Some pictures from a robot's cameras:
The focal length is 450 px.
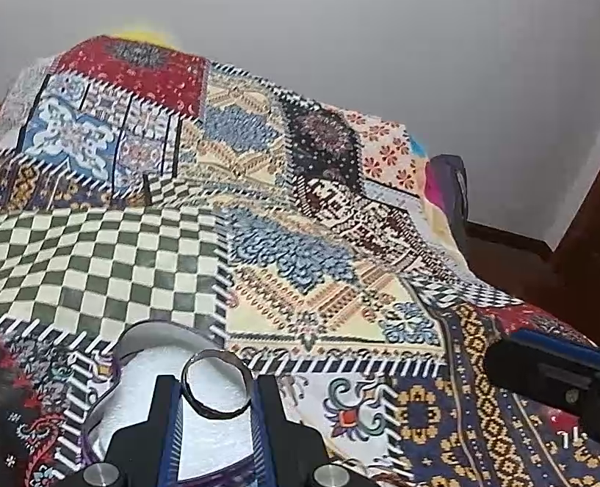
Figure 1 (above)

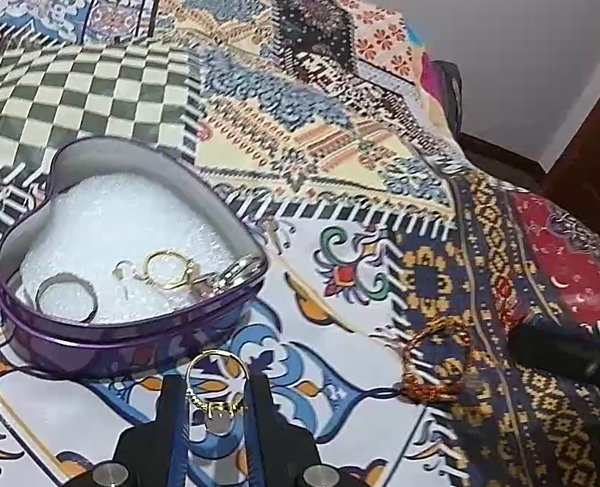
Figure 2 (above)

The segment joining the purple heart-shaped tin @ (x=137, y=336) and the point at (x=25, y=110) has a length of 152mm.
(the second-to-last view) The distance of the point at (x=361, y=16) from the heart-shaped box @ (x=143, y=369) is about 1463mm.
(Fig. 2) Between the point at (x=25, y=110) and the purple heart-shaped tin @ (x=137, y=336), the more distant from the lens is the point at (x=25, y=110).
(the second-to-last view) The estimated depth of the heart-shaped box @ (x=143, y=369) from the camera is 227mm.
